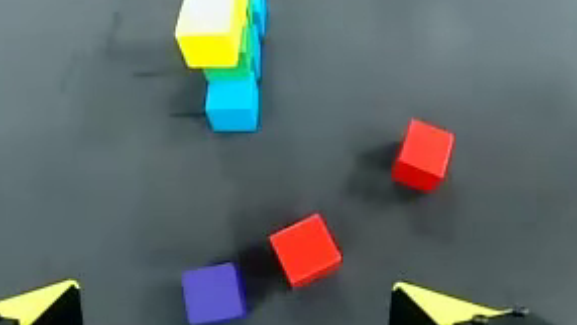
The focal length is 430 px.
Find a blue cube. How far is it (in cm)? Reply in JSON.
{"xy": [228, 95], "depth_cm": 27.3}
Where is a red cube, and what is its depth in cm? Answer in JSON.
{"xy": [426, 146], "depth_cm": 23.9}
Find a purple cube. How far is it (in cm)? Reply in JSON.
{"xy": [210, 287], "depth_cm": 22.1}
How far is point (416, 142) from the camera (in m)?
0.24
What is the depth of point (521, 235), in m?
0.23
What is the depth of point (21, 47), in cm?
37.4
